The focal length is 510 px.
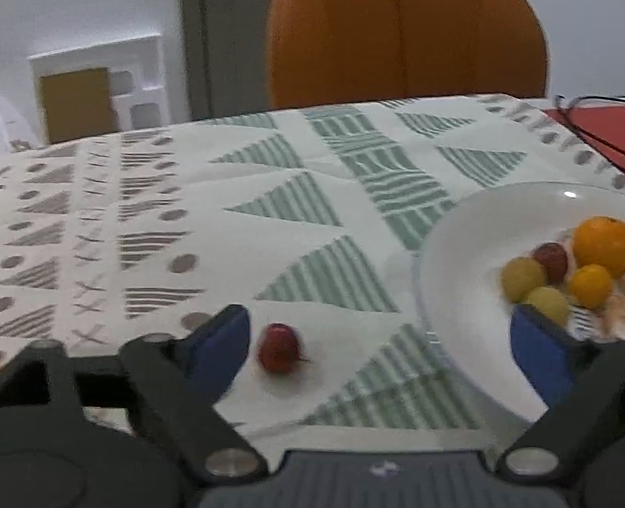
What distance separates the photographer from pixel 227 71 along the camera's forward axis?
160.5 centimetres

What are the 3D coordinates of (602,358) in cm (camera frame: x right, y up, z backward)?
(5.5, -2.2, -8.6)

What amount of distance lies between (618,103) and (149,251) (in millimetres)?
565

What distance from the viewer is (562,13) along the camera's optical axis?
102.7cm

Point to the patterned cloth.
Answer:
(112, 214)

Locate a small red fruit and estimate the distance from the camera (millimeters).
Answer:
[278,345], 242 millimeters

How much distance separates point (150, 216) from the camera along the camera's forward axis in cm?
34.2

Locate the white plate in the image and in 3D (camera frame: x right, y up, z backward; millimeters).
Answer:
(457, 254), at (80, -1, -276)

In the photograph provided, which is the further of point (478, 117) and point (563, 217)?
point (478, 117)

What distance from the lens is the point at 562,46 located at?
3.502ft

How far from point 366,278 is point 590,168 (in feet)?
0.73

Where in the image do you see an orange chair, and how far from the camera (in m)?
(407, 22), 0.733 m

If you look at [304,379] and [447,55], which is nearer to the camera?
[304,379]

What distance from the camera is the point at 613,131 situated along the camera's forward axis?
1.550ft

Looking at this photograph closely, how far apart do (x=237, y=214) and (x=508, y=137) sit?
26.1 centimetres

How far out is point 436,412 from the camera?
0.741 ft

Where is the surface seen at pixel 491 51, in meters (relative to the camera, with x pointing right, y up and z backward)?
(0.286, 0.326, -0.746)

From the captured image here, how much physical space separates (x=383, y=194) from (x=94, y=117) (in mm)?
1446

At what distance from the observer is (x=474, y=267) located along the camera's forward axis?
0.918ft

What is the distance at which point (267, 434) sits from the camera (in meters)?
0.22
